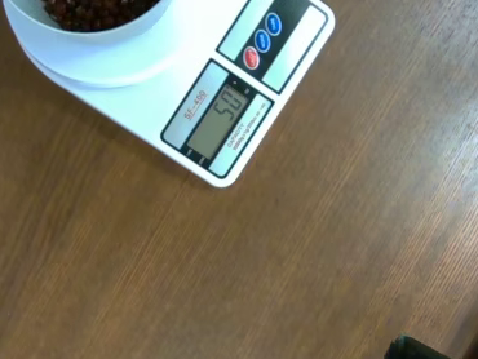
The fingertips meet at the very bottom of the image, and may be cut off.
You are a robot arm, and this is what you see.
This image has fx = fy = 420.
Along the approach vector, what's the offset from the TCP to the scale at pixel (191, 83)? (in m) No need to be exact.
approx. 0.23 m

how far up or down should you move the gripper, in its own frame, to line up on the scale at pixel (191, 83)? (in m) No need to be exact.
up: 0.02 m

